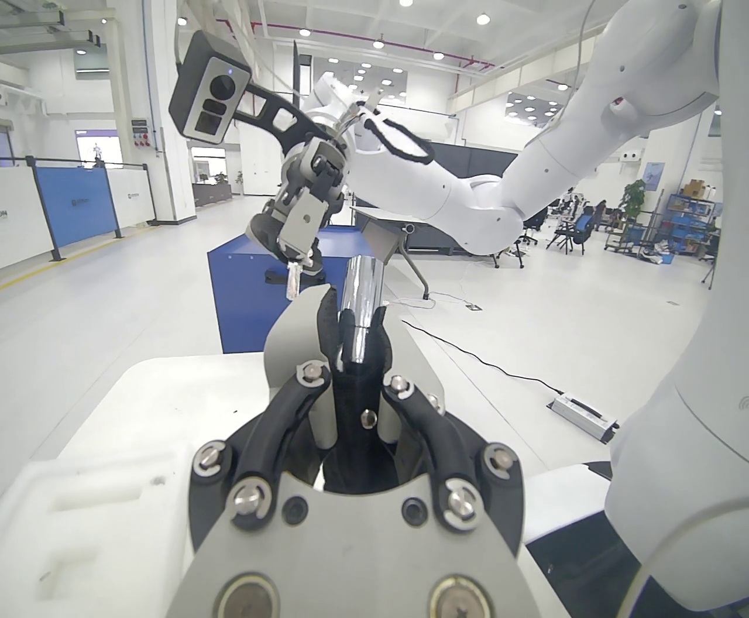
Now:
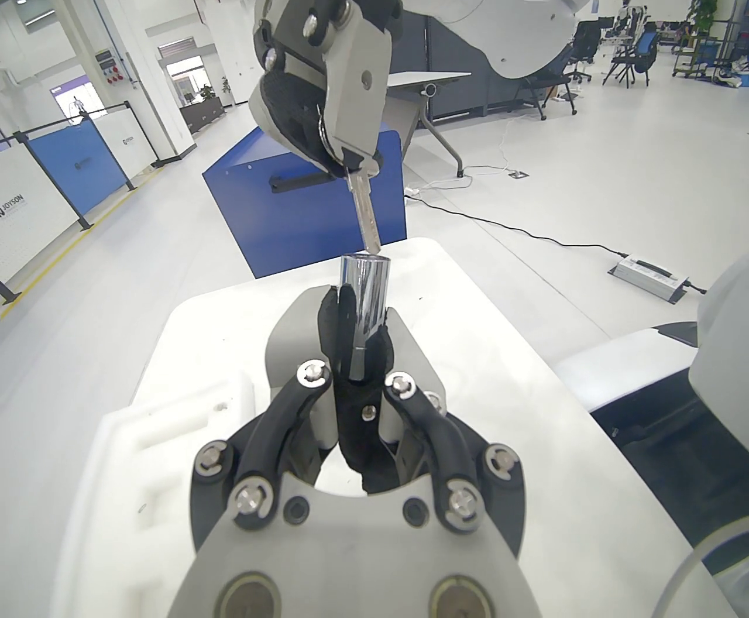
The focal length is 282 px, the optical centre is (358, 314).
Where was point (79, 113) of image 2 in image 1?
[95, 160]
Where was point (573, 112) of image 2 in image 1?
[521, 266]
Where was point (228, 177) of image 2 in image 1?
[229, 260]
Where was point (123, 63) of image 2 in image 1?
[154, 134]
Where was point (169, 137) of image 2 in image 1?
[174, 203]
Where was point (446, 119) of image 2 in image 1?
[419, 251]
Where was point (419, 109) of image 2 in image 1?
[398, 239]
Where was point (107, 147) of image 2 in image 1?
[110, 195]
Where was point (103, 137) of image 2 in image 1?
[110, 185]
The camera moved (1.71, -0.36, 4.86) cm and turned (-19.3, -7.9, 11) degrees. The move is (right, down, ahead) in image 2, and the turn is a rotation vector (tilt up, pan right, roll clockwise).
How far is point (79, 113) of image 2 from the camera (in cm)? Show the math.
Same point in image 1: (95, 160)
Lens distortion: too large to triangulate
Depth ≈ 347.3 cm
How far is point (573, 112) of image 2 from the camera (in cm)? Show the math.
Same point in image 1: (521, 266)
Lens distortion: too large to triangulate
Depth ≈ 330.1 cm
